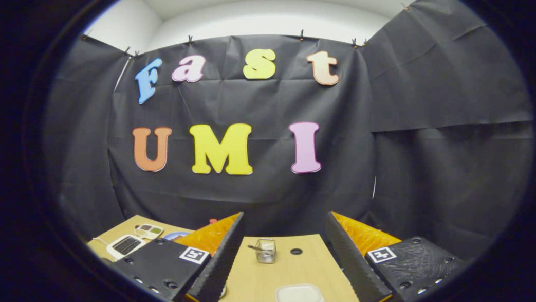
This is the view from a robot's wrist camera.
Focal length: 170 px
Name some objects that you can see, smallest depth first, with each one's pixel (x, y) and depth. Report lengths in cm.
1. pink foam letter: [191, 68]; 82.2 cm
2. yellow foam letter: [233, 146]; 86.6 cm
3. yellow foam letter: [260, 65]; 88.3 cm
4. pink foam letter: [303, 132]; 89.0 cm

